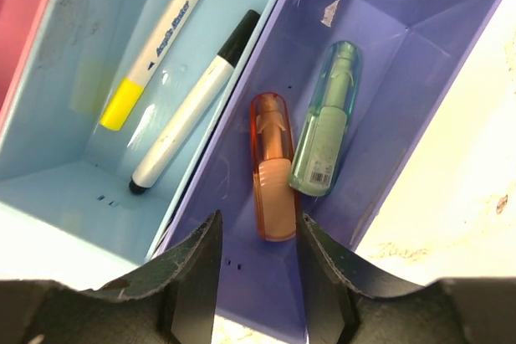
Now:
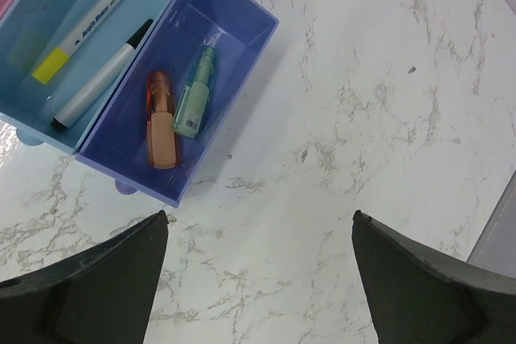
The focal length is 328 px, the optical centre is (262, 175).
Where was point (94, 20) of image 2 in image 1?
[171, 27]
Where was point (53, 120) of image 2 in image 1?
[130, 180]
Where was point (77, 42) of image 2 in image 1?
[151, 65]
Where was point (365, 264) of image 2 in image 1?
on the gripper
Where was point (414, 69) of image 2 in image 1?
out of view
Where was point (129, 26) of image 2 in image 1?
[221, 27]
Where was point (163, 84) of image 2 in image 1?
[275, 114]
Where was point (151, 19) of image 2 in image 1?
[254, 10]
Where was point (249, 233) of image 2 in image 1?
hidden
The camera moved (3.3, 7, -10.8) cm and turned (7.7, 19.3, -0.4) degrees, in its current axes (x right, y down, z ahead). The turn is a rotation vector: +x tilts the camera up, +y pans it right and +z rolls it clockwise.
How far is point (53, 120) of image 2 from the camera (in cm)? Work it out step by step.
In image 1: (130, 180)
Lens distortion: small
Corrected for the turn = (130, 180) rotated by (-7.7, -19.3, 0.4) degrees = (-29, 230)
Shift in y = 230 − 120 = 110 px
Pixels from centre = 230 − 175 = 55 px
Depth = (focal length × move down − pixels from centre × move ahead) ÷ shift = (328 × 7 − 55 × (-10.8)) ÷ 110 = (2296 − (-594)) ÷ 110 = 2890 ÷ 110 = 26.3 cm
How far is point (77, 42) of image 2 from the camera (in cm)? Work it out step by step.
In image 1: (151, 65)
Lens distortion: small
Corrected for the turn = (151, 65) rotated by (-7.7, -19.3, 0.4) degrees = (15, 95)
Shift in x = 15 − 77 = -62 px
Pixels from centre = 15 − 262 = -247 px
Depth = (focal length × move right − pixels from centre × move ahead) ÷ shift = (328 × 3.3 − (-247) × (-10.8)) ÷ (-62) = (1082.4 − 2667.6) ÷ (-62) = -1585.2 ÷ (-62) = 25.6 cm
